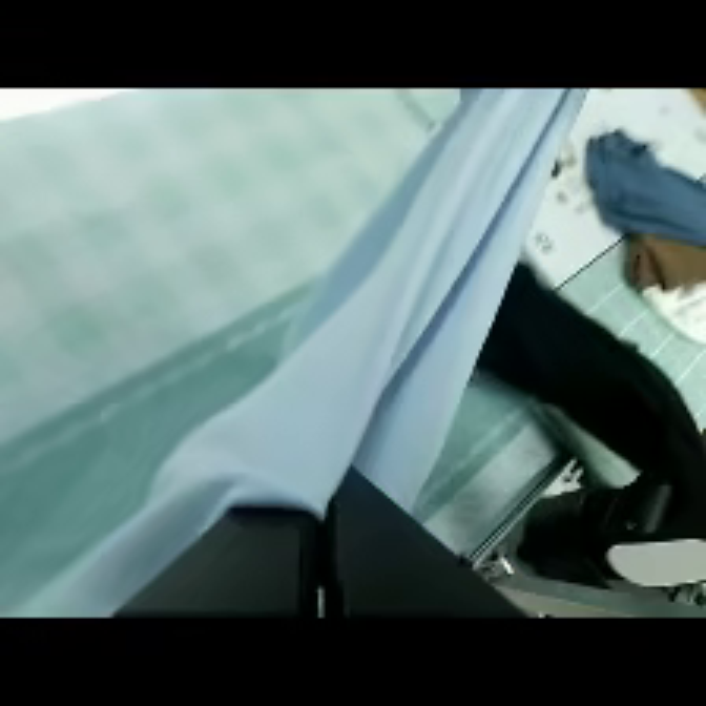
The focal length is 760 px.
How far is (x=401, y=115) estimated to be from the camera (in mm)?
895

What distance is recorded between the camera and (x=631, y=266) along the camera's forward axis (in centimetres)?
100.9

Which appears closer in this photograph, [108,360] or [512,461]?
[108,360]

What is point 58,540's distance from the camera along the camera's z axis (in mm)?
536

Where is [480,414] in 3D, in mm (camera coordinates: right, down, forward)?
(157, 51, 784)

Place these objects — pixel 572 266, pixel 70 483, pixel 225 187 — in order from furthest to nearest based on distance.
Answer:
pixel 572 266, pixel 225 187, pixel 70 483

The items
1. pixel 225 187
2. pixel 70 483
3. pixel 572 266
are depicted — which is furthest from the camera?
pixel 572 266

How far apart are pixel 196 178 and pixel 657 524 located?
1.655 feet

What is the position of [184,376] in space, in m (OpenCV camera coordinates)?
(-0.122, 0.010, 0.638)

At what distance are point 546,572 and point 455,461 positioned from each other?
0.431 ft

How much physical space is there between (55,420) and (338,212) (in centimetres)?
36.8

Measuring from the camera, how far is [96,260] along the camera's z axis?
64.2cm

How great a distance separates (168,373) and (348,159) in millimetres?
339

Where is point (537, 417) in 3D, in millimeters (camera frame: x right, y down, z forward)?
(226, 57, 821)

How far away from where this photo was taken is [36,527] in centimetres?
53.3

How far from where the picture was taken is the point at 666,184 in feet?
3.639

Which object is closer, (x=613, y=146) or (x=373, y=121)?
(x=373, y=121)

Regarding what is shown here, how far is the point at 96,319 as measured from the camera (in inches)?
24.36

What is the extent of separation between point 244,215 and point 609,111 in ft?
2.214

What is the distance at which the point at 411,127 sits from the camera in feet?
2.935

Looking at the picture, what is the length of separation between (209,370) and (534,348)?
32.7 centimetres

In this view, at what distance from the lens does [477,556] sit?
708mm

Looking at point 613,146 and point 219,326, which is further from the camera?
point 613,146
